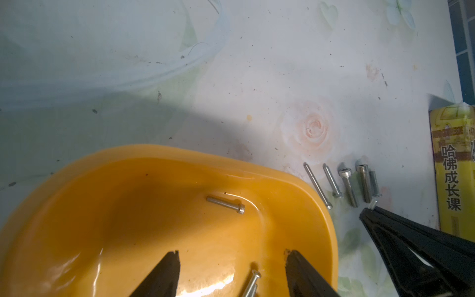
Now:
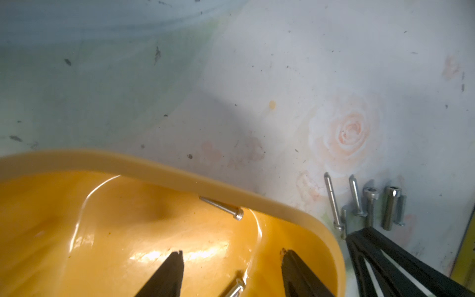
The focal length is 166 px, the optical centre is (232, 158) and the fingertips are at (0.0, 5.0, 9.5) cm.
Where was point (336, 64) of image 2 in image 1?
[289, 82]
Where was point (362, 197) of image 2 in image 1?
[339, 178]
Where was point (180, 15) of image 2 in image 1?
[172, 68]
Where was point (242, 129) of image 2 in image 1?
[231, 139]
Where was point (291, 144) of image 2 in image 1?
[270, 144]
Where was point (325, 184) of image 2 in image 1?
[306, 172]
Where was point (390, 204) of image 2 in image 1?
[364, 179]
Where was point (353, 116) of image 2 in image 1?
[312, 116]
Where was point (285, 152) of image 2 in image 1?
[268, 151]
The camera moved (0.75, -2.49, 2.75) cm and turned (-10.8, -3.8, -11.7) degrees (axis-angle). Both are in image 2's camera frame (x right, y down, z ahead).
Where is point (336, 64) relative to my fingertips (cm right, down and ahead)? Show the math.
Same point in image 1: (289, 82)
Lens distortion: small, but non-square pixels can throw off triangulation
Estimated depth ≈ 14.1 cm
Right of the camera ≈ 8.9 cm
Down from the camera ≈ -7.5 cm
Offset = (right, down, depth) − fingertips = (8.9, -7.5, 14.1) − (0.0, 5.0, 9.5) = (8.9, -12.5, 4.6) cm
Between the fingers? no
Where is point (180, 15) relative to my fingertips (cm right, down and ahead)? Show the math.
Same point in image 1: (172, 68)
Lens distortion: small, but non-square pixels can throw off triangulation
Estimated depth ≈ 10.2 cm
Right of the camera ≈ -3.2 cm
Down from the camera ≈ -8.3 cm
Offset = (right, down, depth) − fingertips = (-3.2, -8.3, 10.2) − (0.0, 5.0, 9.5) = (-3.2, -13.3, 0.7) cm
Between the fingers? no
